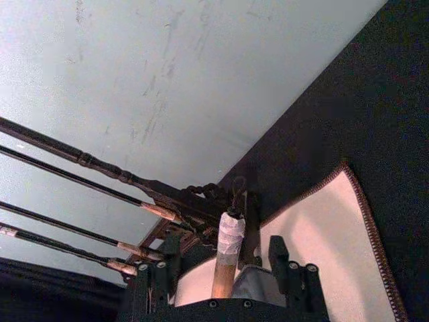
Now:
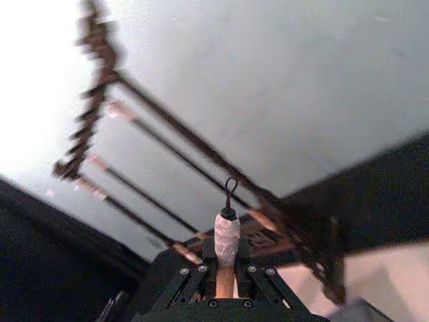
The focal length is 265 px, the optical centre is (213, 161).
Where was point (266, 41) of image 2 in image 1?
[130, 32]
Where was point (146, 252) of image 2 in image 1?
[116, 278]
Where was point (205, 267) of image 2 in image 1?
on the gripper
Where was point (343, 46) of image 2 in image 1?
[202, 20]
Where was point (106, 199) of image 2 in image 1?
[18, 235]
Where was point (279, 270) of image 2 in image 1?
[214, 258]
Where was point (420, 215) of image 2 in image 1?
[309, 165]
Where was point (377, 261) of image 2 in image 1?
[281, 222]
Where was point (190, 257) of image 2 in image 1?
[129, 271]
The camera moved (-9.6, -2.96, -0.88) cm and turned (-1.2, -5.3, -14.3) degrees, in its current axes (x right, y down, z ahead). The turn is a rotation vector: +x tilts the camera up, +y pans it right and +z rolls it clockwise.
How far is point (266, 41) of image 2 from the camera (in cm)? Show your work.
Match in image 1: (130, 32)
Lens distortion: small
Without the rotation = (130, 32) rotated by (1.2, 5.3, 14.3) degrees = (190, 14)
Parallax in x = 190 - 266 = -76 px
Pixels from centre = 190 - 213 = -23 px
Depth = (focal length * move right - pixels from centre * move ahead) / parallax = (265 * (-9.6) - (-23) * (-0.88)) / (-76) = (-2544 - 20.24) / (-76) = -2564.24 / (-76) = 33.7 cm
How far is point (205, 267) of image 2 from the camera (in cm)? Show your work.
Match in image 1: it moves with the camera, so can't triangulate
Depth by eye: about 13.6 cm
